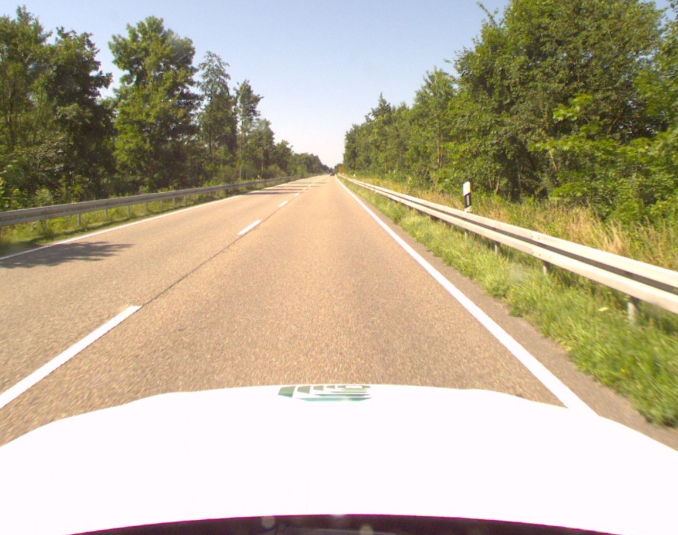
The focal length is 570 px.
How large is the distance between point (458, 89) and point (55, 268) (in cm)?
2262

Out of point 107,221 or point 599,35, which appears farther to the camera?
point 599,35

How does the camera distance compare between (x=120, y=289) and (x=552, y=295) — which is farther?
(x=120, y=289)

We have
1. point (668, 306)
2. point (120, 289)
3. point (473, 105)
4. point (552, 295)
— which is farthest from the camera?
point (473, 105)

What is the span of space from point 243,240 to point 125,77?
132 feet

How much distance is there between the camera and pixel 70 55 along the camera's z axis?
27504mm

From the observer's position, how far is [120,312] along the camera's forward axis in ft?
20.7

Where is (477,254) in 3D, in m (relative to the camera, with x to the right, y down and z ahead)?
(2.10, -0.23, 8.91)

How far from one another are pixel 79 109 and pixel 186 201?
726 centimetres

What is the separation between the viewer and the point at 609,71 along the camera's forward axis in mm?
18529

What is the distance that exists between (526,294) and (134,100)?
154ft

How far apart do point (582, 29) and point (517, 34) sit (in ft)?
7.31

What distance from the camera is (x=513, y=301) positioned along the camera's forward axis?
624 centimetres

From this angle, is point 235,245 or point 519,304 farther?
point 235,245

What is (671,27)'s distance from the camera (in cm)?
886

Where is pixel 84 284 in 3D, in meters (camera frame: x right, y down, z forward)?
(-3.58, 0.21, 7.99)

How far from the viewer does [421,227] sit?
1242 cm

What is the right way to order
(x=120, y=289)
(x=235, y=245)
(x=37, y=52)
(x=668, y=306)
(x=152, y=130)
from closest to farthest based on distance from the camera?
(x=668, y=306) → (x=120, y=289) → (x=235, y=245) → (x=37, y=52) → (x=152, y=130)

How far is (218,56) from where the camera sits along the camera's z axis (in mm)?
58826

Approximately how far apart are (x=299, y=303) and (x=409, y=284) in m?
1.80

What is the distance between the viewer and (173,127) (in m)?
46.4

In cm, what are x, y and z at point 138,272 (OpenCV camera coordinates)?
(-315, 5, 892)

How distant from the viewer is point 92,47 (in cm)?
2963
